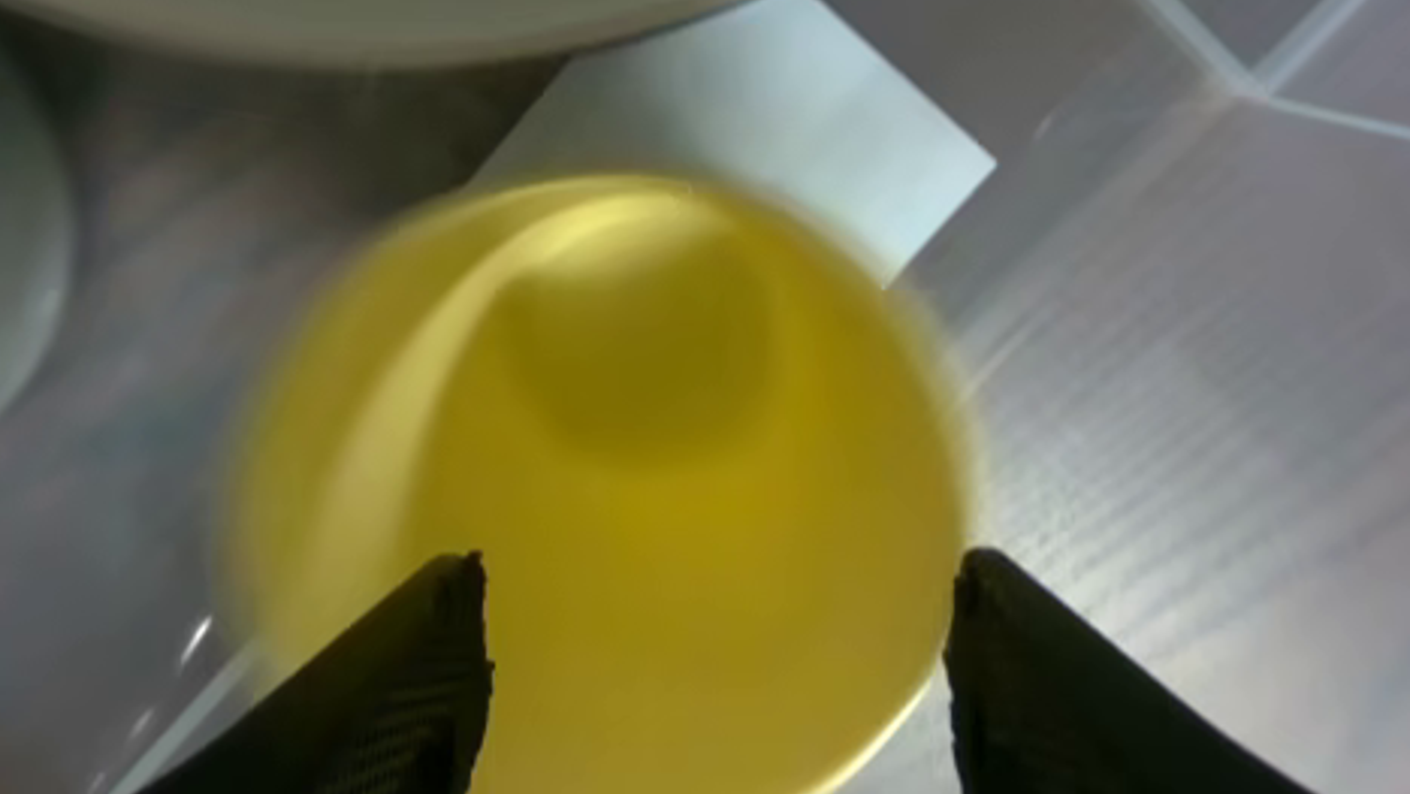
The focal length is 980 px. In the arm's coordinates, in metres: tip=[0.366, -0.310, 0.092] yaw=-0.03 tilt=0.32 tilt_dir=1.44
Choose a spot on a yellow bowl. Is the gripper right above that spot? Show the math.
Yellow bowl: at (611, 390)
Where the gripper would land: (675, 390)
Gap right in the picture ≈ -0.011 m
Gap up in the picture ≈ 0.001 m
Picture right, in the arm's axes = (cos(yaw), sin(yaw)) = (cos(-0.03), sin(-0.03)) = (1.000, -0.030)
Picture up, in the arm's axes = (-sin(yaw), cos(yaw)) = (0.030, 1.000)
Move = gap right × picture right + gap up × picture up = -0.011 × (1.000, -0.030) + 0.001 × (0.030, 1.000) = (-0.011, 0.001) m
Target = tip + move = (0.366, -0.310) + (-0.011, 0.001) = (0.355, -0.309) m
Length of the move = √((-0.011)² + 0.001²) = 0.011 m
Lined up (within 0.02 m)? 0.011 < 0.02, so yes
